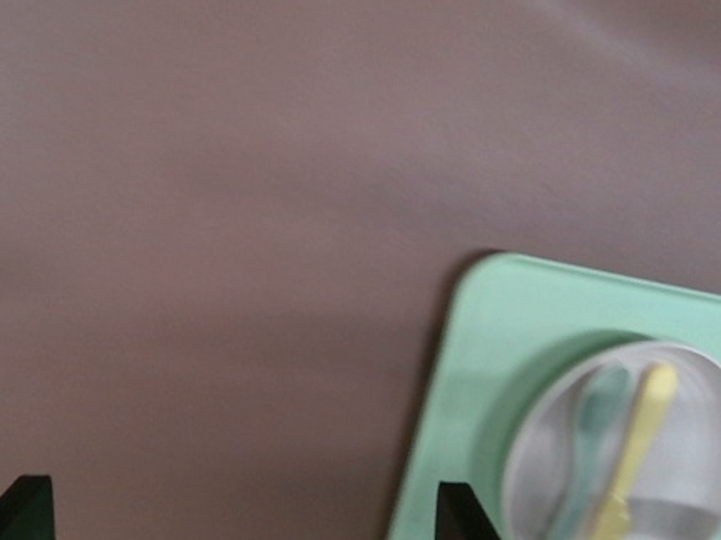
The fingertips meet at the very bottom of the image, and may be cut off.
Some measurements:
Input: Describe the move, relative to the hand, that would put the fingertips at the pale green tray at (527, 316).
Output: 17.0 centimeters to the right, 1.0 centimeters up, 26.7 centimeters forward
